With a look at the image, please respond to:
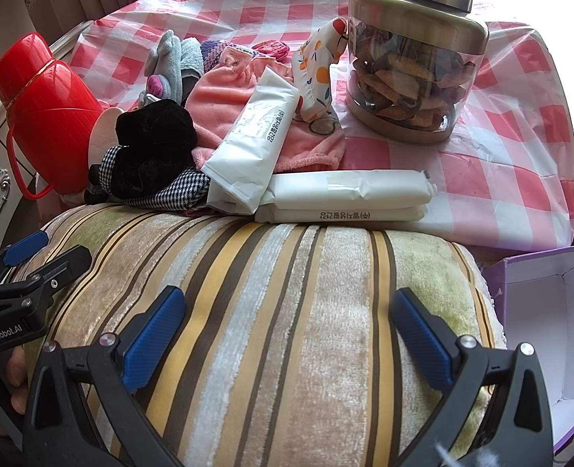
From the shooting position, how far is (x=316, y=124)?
0.703ft

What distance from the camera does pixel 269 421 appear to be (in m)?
0.064

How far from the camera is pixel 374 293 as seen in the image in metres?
0.105

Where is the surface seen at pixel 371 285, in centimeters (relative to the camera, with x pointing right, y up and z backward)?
(3.9, -2.5, -10.9)

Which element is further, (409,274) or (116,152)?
(116,152)

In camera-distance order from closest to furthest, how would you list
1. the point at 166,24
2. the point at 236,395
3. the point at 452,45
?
1. the point at 236,395
2. the point at 452,45
3. the point at 166,24

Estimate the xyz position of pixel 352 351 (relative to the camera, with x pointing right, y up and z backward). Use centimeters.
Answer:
(2.4, -4.5, -8.3)

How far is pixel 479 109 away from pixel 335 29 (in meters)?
0.240

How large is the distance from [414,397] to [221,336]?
0.080 meters

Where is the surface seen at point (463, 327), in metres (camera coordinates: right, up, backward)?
(0.083, -0.046, -0.089)

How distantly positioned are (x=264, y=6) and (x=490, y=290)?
0.667m

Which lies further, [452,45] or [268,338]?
[452,45]

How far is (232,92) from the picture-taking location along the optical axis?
204 millimetres

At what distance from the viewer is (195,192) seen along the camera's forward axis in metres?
0.173

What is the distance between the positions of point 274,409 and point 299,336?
31 millimetres

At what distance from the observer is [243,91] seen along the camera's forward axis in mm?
209

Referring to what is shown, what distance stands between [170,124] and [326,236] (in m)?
0.147

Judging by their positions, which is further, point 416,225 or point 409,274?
point 416,225

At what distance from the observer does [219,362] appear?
8.3cm

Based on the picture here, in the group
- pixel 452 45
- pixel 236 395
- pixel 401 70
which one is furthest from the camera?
pixel 401 70

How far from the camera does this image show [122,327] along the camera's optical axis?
0.096 meters

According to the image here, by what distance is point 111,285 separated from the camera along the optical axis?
0.374 ft

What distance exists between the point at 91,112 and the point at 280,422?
0.356 m
